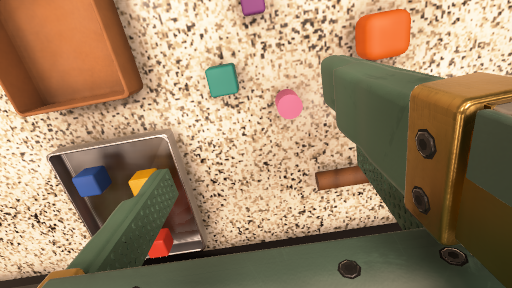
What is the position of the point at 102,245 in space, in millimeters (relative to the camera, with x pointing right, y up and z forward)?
(-60, -40, 99)

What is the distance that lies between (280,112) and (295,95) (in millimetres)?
32

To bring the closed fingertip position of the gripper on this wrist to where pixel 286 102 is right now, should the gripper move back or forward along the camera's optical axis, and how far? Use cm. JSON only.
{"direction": "forward", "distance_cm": 20.5}

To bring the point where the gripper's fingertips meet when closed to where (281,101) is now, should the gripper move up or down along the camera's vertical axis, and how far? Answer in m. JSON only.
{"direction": "up", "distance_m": 0.073}

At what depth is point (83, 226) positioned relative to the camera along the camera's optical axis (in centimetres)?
48.9

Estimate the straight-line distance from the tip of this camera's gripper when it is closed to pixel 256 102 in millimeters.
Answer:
257

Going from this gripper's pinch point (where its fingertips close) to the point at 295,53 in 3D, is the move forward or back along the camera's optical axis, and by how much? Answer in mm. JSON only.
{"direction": "forward", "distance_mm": 217}

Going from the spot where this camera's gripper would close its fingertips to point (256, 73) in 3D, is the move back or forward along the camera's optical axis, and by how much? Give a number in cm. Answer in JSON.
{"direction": "forward", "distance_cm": 22.7}

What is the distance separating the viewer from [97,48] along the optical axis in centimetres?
35.8

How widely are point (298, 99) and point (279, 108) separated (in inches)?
1.15

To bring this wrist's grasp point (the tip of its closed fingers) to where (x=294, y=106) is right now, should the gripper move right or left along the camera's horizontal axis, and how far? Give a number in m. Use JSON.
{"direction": "right", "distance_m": 0.051}

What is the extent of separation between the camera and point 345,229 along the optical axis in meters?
0.501

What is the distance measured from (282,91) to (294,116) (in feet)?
0.148

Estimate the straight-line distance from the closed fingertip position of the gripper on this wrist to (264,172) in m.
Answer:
0.298

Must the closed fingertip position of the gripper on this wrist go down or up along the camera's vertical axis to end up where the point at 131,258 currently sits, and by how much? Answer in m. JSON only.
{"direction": "down", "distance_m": 0.035}

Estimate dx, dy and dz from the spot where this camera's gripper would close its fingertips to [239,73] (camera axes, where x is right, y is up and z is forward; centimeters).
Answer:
(-2.8, 11.9, 22.7)

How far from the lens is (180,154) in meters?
0.431

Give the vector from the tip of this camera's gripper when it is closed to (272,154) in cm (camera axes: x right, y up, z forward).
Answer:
(2.5, -0.5, 28.1)

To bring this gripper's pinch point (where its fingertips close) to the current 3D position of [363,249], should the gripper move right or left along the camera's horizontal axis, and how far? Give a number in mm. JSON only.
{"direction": "right", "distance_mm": 21}

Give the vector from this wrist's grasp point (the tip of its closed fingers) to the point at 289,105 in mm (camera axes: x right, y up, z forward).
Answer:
(44, 68, 207)
